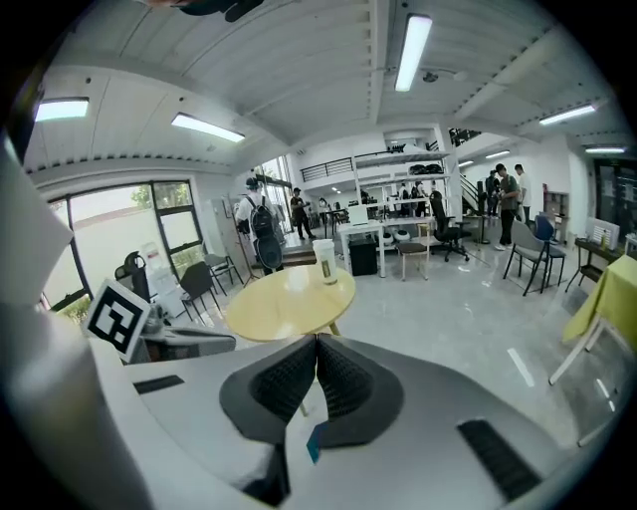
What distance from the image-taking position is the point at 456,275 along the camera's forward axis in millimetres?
1634

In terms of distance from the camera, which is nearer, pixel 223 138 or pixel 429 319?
pixel 429 319

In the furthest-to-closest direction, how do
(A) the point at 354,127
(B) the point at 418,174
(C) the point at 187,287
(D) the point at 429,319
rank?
(A) the point at 354,127 → (B) the point at 418,174 → (C) the point at 187,287 → (D) the point at 429,319

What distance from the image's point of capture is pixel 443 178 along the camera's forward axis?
2380 millimetres

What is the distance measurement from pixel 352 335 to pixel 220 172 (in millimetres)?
4347

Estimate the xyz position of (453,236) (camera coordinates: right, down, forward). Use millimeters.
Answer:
(2160, -357, 1938)

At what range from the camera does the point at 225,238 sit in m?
2.972

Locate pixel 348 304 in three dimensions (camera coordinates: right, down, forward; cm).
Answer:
(10.4, 15.9, 51.0)

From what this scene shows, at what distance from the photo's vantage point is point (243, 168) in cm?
332.1

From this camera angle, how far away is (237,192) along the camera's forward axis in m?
3.709

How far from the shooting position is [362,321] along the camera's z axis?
136.2 centimetres

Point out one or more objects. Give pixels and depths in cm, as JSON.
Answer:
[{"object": "table", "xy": [283, 305], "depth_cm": 57.6}, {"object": "white paper cup", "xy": [325, 261], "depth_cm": 60.7}]

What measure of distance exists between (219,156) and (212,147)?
1.262 metres

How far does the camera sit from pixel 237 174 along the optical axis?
3.434m

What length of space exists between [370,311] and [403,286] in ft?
2.076

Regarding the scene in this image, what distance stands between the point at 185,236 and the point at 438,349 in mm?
4435

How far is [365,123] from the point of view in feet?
7.948

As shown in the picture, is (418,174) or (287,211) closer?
(418,174)
